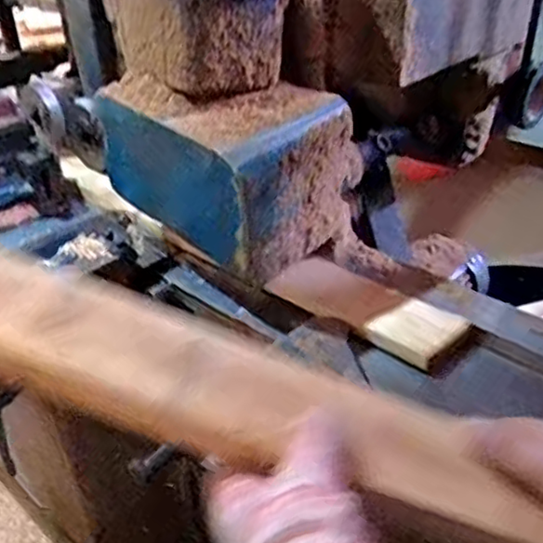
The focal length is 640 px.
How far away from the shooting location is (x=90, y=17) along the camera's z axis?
44.09 inches

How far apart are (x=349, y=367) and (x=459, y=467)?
27.0cm

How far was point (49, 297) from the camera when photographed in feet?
1.369

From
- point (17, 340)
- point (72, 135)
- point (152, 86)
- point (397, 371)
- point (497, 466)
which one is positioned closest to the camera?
point (17, 340)

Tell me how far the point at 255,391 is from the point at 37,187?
29.70 inches

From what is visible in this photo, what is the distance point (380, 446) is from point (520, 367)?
0.343 metres

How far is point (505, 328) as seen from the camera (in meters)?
0.704

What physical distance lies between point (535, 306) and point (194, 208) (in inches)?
31.84

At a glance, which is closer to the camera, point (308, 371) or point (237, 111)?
point (308, 371)

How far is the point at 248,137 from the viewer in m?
0.691

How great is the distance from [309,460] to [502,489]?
0.141 metres

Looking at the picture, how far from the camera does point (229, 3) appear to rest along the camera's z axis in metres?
0.716

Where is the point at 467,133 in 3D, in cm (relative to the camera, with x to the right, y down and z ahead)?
(33.1, -23.3, 113.2)

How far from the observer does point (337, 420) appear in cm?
40.0

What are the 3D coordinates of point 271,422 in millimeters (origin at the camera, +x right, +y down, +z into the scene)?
(0, 92, 386)

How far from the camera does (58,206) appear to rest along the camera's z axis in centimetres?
105.6

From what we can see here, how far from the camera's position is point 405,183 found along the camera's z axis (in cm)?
289.7

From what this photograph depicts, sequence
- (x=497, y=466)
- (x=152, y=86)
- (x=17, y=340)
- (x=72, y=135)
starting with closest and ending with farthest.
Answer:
1. (x=17, y=340)
2. (x=497, y=466)
3. (x=152, y=86)
4. (x=72, y=135)

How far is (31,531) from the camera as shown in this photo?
4.854ft

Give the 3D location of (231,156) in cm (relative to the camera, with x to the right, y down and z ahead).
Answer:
(-4.2, -11.8, 67.2)

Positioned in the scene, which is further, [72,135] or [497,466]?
[72,135]

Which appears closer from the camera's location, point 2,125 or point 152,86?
point 152,86

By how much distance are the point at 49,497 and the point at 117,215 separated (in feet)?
2.296
